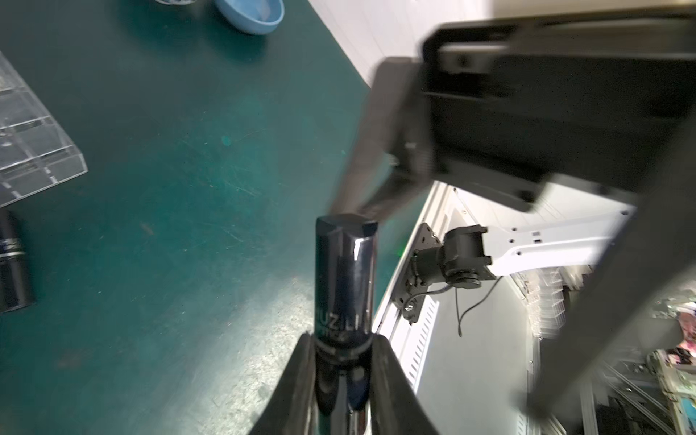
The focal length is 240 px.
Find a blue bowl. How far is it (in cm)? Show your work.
Location: (250, 23)
Endpoints: (225, 17), (282, 17)
Span in the image = 282 − 225 = 57 px
Real span ≈ 8.9 cm
Distance = focal length × real span ÷ span in the image = 240 × 8.9 ÷ 57 = 37.5 cm
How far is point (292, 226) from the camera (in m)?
0.354
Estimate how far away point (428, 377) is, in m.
0.433
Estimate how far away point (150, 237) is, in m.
0.251
